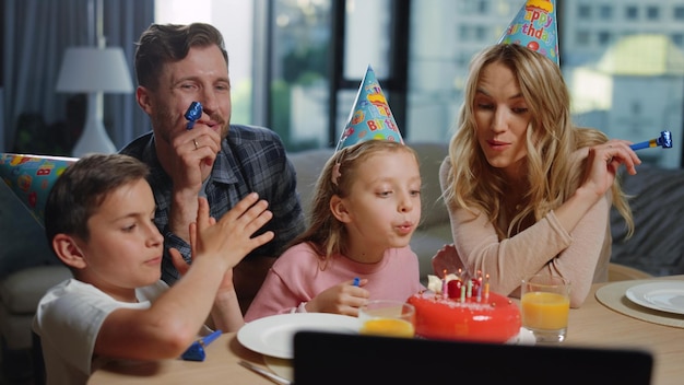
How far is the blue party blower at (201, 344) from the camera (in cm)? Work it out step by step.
Endpoints: (219, 330), (190, 361)
True size: about 6.4 cm
Size in pixels = sqrt((219 - 190)^2 + (361 - 330)^2) = 42 px
Focal length: about 840 px
Distance from the camera = focal length * true size / size in pixels = 840 * 6.4 / 42 = 128.0 cm
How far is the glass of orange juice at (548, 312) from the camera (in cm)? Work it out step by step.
Endpoints: (545, 273), (545, 343)
True size: about 11.8 cm
Size in pixels = 343 - 273 = 70 px
Distance from the camera = focal length * true size / size in pixels = 840 * 11.8 / 70 = 141.6 cm
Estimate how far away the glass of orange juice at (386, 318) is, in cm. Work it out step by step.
Endpoints: (358, 316), (413, 320)
True size: about 8.3 cm
Size in pixels = sqrt((413 - 358)^2 + (320 - 316)^2) = 55 px
Distance from the camera = focal length * true size / size in pixels = 840 * 8.3 / 55 = 126.8 cm
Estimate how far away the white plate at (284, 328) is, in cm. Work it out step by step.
Endpoints: (236, 338), (360, 325)
True size: about 20.1 cm
Size in pixels = sqrt((360 - 236)^2 + (338 - 325)^2) = 125 px
Distance from the camera = focal length * true size / size in pixels = 840 * 20.1 / 125 = 135.1 cm
